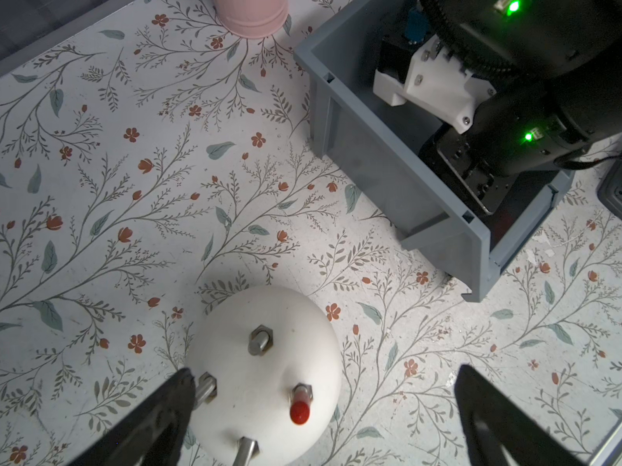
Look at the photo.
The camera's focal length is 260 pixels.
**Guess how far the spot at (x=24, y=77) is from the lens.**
12.4 in.

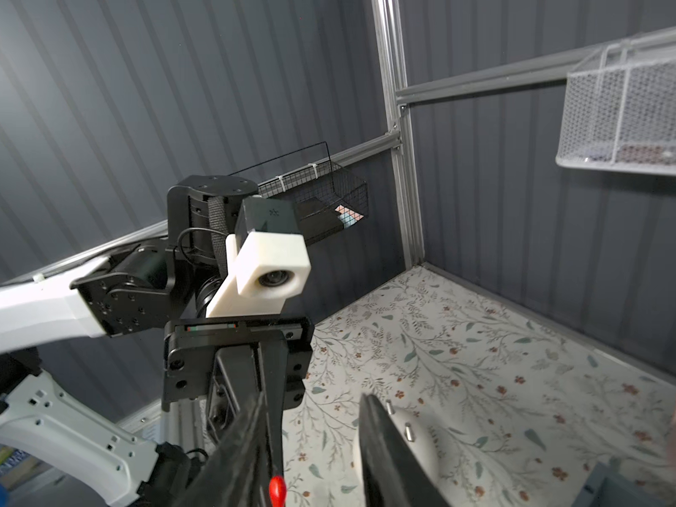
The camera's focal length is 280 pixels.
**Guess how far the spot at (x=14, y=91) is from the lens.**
16.0 in.

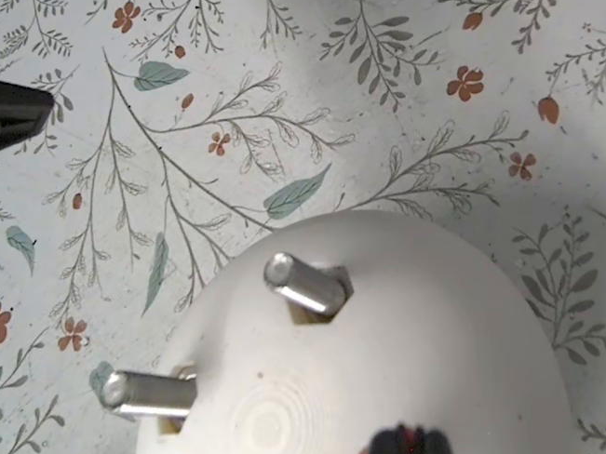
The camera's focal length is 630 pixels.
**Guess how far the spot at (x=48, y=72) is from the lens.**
15.0 in.

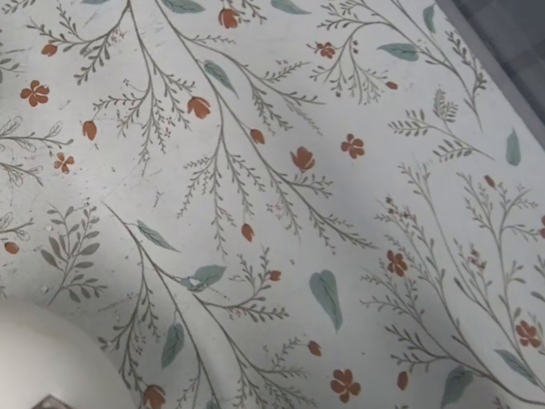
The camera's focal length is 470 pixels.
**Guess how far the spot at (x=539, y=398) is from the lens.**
14.4 in.

